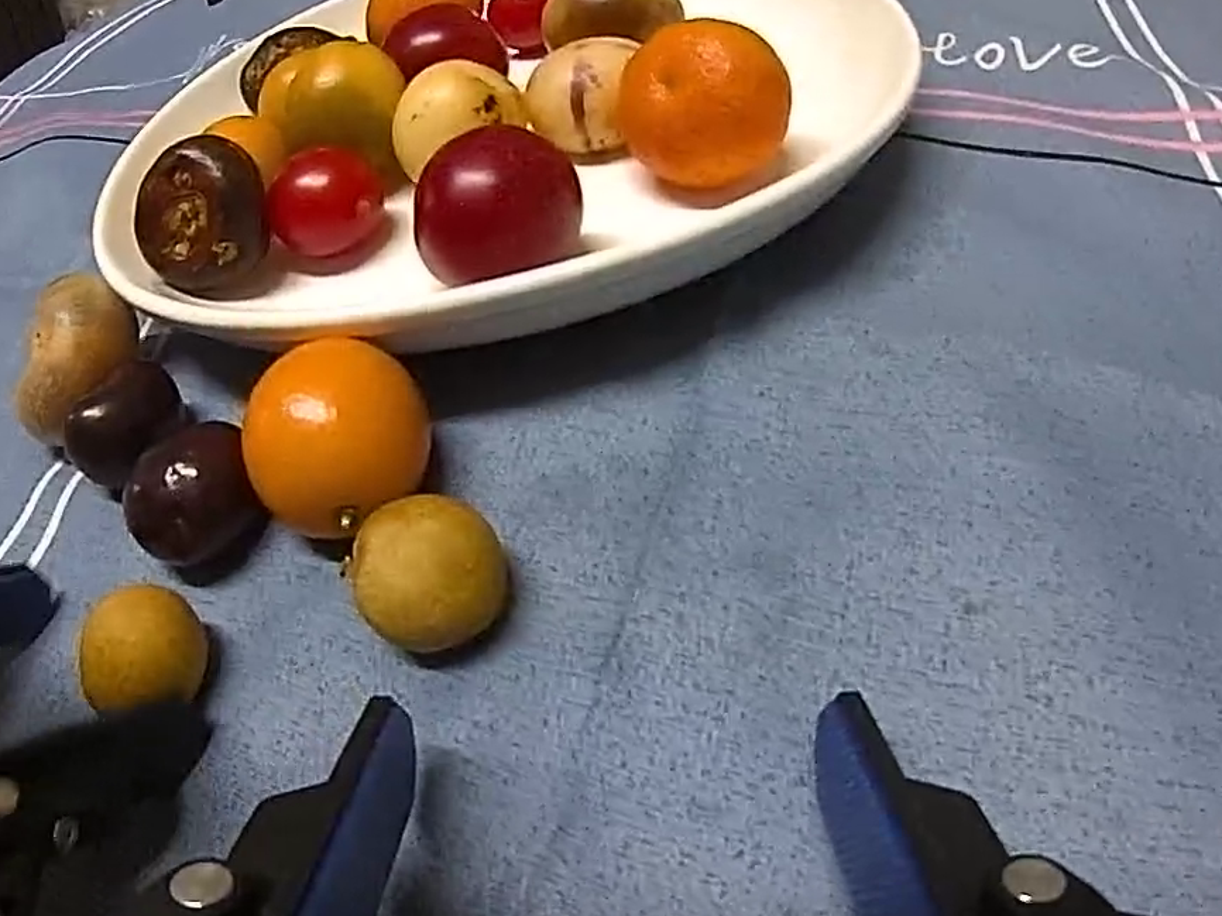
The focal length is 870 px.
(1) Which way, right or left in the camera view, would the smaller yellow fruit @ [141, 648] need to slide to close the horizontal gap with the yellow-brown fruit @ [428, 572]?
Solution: Right
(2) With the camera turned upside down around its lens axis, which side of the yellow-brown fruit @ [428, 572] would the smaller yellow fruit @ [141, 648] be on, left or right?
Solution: Right
